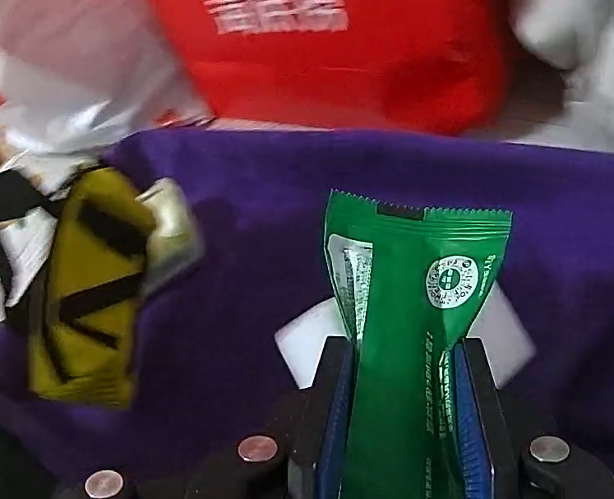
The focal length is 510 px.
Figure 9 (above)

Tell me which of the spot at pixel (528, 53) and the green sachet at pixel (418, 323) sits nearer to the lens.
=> the green sachet at pixel (418, 323)
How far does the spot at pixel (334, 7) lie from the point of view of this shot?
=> 0.243 m
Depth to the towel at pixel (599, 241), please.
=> 0.195 m
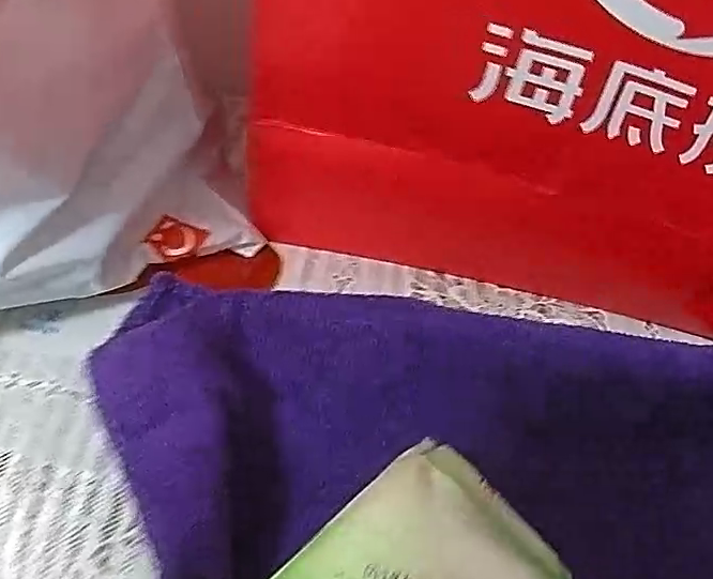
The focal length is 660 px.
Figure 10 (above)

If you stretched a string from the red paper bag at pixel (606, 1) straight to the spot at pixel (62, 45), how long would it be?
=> 0.141 m
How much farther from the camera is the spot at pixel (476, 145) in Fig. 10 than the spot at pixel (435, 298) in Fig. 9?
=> 0.073 m
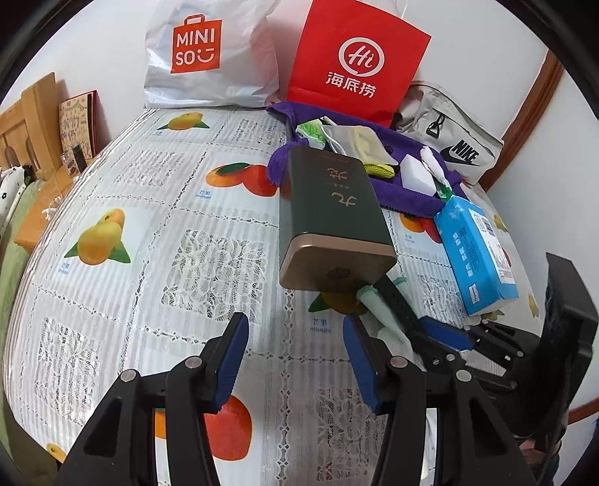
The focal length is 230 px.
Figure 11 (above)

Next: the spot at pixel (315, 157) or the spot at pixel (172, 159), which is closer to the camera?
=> the spot at pixel (315, 157)
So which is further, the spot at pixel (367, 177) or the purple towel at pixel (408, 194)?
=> the purple towel at pixel (408, 194)
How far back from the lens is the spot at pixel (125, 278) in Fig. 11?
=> 0.152 m
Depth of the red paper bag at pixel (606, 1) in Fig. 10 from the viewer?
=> 0.155 m
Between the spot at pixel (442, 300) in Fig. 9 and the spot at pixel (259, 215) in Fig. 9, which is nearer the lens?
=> the spot at pixel (442, 300) in Fig. 9
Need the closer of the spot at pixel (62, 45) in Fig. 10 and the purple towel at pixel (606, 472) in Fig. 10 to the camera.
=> the spot at pixel (62, 45) in Fig. 10
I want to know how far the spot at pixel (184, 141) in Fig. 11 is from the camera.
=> 0.261 m
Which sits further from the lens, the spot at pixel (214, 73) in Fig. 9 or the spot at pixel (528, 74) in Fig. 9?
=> the spot at pixel (214, 73) in Fig. 9
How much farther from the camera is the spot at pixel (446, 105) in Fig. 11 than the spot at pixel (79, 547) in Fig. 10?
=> 0.181 m
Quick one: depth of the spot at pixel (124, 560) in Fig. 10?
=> 0.157 m
